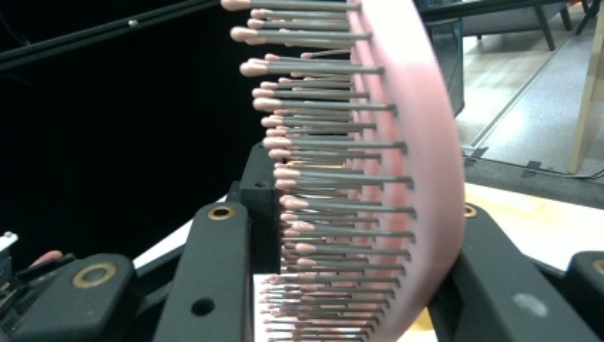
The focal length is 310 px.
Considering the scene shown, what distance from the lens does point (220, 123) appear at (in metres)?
1.237

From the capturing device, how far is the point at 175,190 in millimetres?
1175

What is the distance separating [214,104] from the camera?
1209 mm

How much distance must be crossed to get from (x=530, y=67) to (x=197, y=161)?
2.620m

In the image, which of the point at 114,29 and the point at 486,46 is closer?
the point at 114,29

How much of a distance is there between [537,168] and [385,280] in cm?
174.5

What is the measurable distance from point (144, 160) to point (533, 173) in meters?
1.668

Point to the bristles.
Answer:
(314, 177)

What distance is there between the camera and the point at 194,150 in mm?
1190

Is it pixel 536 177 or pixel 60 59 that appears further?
pixel 536 177

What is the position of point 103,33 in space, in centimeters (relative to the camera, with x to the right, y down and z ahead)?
(-60.2, -41.5, 93.1)

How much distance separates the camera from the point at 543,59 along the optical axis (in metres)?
2.476

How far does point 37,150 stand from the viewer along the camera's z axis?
91.0cm

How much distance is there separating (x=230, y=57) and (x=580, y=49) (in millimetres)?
2800

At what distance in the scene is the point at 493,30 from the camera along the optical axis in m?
2.765

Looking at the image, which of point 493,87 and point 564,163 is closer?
point 564,163

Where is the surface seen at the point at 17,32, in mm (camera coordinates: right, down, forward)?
(-760, -371, 826)

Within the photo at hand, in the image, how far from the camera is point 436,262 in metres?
0.060
